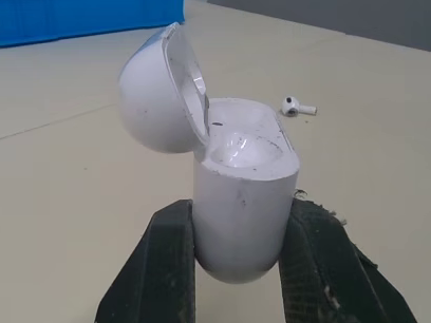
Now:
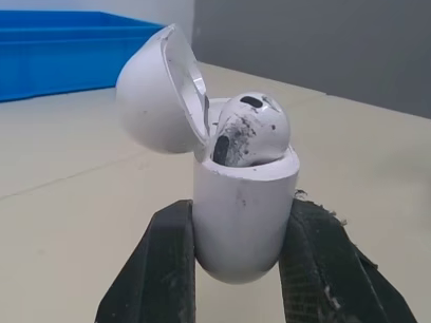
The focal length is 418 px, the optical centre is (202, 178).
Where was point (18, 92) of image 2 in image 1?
[43, 34]
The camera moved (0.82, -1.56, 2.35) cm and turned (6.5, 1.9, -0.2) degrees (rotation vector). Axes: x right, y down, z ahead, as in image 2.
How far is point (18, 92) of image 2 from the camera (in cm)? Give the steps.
In image 1: (43, 34)
Lens distortion: small
Without the rotation = (43, 34) rotated by (-6.5, -1.9, 0.2) degrees = (33, 83)
Disparity in x = 33 - 18 = 15 px
Pixels from centre = 33 - 202 = -169 px
Depth = (focal length * move right - pixels from centre * move ahead) / disparity = (418 * 0.82 - (-169) * 2.35) / 15 = (342.76 - (-397.15)) / 15 = 739.91 / 15 = 49.3 cm
